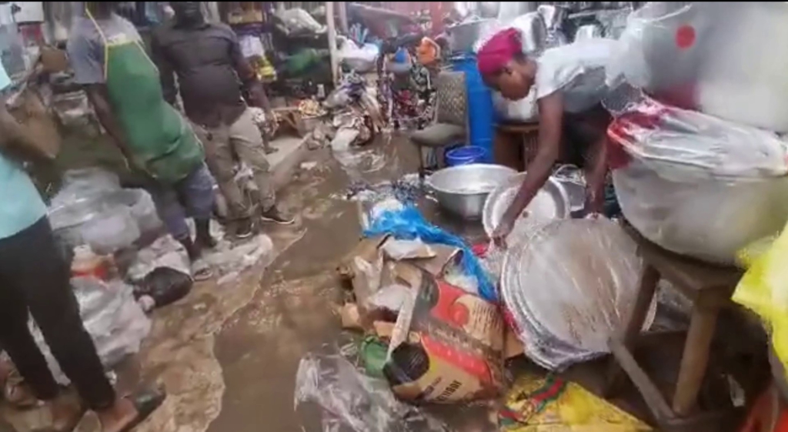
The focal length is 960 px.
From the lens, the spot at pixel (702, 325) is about 329 cm away.
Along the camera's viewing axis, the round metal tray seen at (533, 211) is 484 cm out.
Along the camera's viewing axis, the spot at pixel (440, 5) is 459 cm out.
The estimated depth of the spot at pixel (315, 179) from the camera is 605 cm.
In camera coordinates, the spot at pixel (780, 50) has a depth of 292 cm.
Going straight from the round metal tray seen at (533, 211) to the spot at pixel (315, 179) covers 172 cm.
